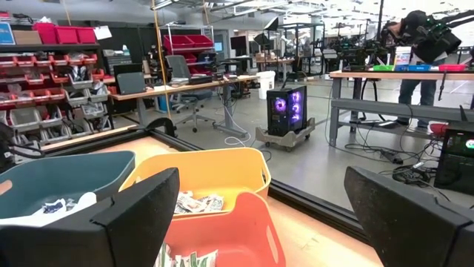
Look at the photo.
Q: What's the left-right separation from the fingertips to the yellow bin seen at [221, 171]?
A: 1.6 inches left.
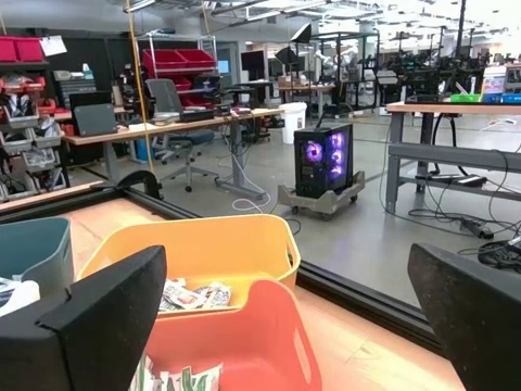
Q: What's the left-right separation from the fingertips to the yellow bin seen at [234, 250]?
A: 1.2 inches left.
